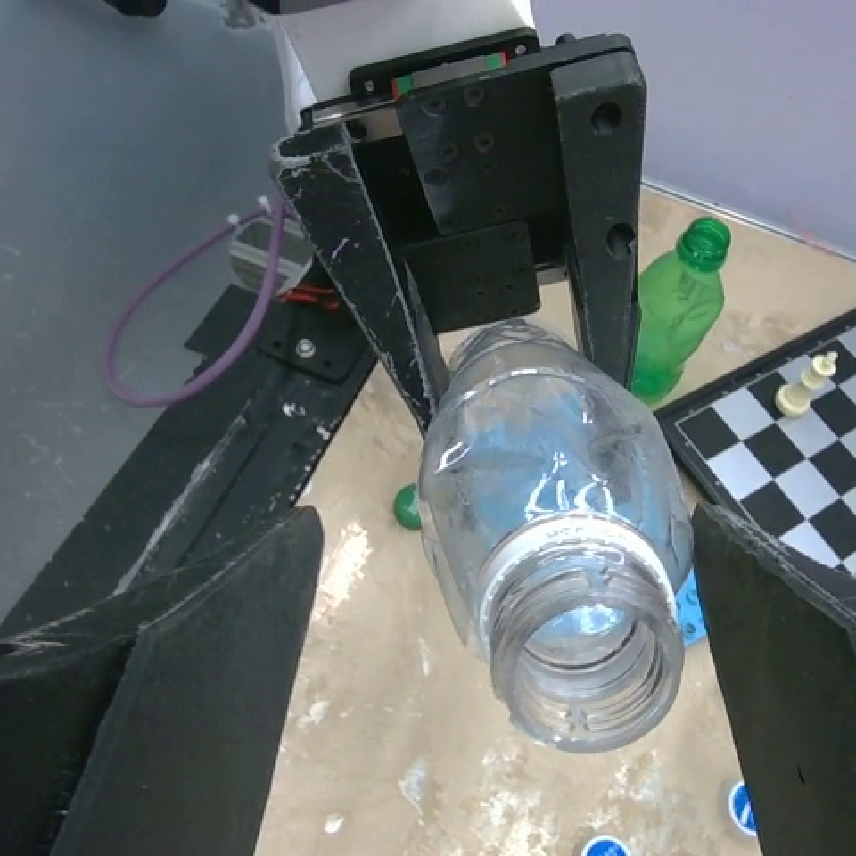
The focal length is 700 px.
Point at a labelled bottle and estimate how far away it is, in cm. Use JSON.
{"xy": [557, 535], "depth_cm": 10.8}
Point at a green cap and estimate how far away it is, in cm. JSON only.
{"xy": [703, 245], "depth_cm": 42.1}
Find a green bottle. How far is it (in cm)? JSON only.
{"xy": [680, 286], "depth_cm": 44.2}
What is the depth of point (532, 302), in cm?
24.3
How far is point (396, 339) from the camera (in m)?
0.199
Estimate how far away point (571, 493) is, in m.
0.121
